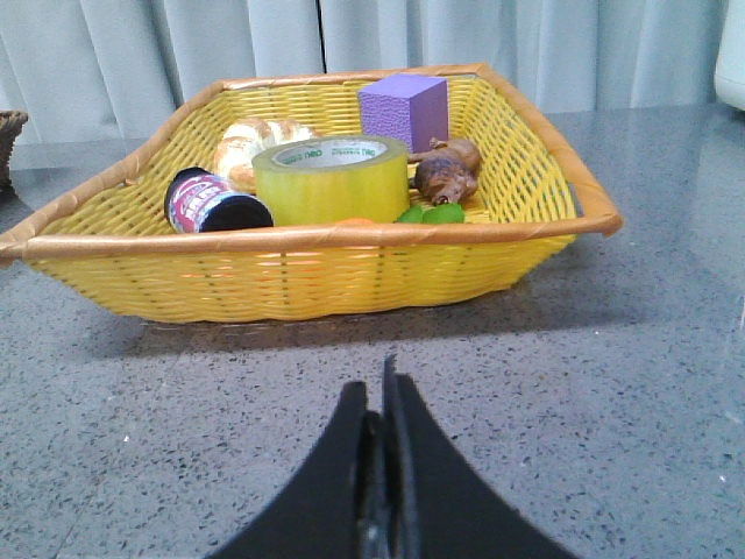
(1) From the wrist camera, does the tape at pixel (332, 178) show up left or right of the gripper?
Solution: left
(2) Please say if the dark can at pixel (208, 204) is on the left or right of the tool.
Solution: left
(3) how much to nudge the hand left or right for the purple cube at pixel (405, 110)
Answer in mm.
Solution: right 26 mm
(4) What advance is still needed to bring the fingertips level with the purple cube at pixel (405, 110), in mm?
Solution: 412 mm
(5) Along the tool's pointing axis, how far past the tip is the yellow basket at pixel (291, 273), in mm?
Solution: 151 mm
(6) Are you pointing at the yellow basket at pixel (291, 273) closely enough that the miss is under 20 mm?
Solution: no
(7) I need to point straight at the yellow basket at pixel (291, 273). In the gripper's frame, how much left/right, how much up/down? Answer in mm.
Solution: left 40 mm; down 26 mm
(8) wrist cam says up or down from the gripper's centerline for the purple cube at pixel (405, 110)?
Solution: up
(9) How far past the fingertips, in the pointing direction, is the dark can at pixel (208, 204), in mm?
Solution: 229 mm
